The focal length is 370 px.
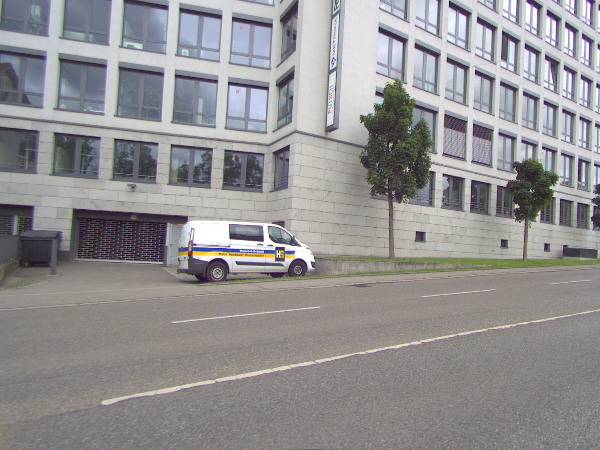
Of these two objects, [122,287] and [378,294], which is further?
[122,287]

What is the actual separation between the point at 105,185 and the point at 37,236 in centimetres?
390

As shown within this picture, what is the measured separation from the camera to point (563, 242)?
2916cm

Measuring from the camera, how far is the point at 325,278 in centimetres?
1220

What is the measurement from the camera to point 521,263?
18.8 metres

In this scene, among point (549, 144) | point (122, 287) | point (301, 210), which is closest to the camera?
point (122, 287)

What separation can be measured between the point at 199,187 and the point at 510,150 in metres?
21.5

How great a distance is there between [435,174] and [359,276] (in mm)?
11815

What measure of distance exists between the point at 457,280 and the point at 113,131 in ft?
56.5

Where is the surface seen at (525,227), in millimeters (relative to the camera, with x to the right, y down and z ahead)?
(16539, 144, 26453)

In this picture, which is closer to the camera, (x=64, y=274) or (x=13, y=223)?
(x=64, y=274)

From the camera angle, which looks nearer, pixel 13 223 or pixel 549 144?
pixel 13 223

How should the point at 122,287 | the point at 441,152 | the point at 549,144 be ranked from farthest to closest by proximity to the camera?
the point at 549,144, the point at 441,152, the point at 122,287

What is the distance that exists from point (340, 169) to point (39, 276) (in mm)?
13096

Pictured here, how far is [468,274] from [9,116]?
21.8m

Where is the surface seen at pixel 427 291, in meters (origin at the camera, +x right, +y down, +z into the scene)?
(3.34, 1.68, 9.54)

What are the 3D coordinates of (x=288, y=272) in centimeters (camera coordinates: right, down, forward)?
(-39, 163, 1318)

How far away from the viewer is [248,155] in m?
22.2

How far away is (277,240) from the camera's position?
1314 cm

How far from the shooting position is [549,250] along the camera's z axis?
28.0 meters

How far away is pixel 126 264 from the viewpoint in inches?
674

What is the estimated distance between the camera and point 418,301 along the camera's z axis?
813cm

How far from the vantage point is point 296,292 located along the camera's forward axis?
954cm
